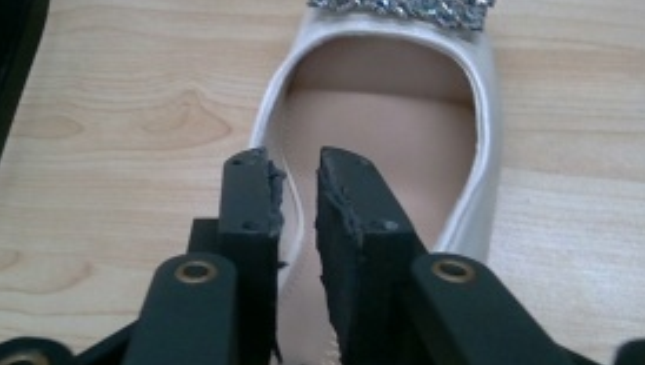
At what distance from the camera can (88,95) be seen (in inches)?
8.49

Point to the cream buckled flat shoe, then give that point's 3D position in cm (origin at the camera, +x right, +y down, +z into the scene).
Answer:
[413, 95], at (3.3, -3.2, 19.3)

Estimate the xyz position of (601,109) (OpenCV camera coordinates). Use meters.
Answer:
(0.096, -0.026, 0.192)

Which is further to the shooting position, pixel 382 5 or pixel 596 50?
pixel 596 50

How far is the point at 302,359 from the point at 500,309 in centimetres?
11.9

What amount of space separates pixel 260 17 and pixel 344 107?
0.059 metres

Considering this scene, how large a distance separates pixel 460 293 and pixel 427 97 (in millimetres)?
132

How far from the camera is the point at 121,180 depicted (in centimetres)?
20.1

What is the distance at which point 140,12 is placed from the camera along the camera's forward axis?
22.6 centimetres

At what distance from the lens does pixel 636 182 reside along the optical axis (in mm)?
183

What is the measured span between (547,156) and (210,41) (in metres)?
0.139

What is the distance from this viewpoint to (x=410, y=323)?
7.7 cm

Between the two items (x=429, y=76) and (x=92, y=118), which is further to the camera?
(x=92, y=118)

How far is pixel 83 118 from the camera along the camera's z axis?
0.212m

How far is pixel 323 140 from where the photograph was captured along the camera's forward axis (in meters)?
0.196

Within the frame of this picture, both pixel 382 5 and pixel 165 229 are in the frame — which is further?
pixel 165 229

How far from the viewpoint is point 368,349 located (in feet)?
0.272

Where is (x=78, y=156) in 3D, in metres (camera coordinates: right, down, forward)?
(-0.104, -0.011, 0.207)
